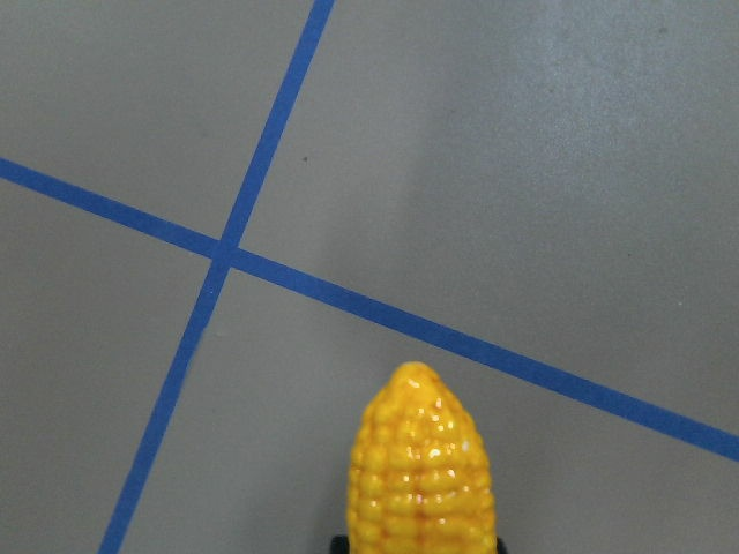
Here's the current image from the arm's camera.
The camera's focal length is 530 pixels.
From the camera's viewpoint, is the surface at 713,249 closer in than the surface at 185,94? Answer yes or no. yes
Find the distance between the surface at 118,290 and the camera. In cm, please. 26.9cm
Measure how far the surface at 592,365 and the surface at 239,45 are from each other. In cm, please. 22.9cm
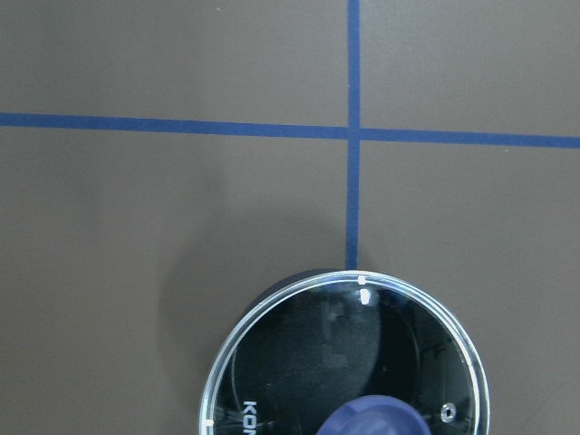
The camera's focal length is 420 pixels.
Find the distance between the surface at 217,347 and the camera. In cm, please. 33.0cm
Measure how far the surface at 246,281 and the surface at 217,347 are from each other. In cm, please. 5.6cm
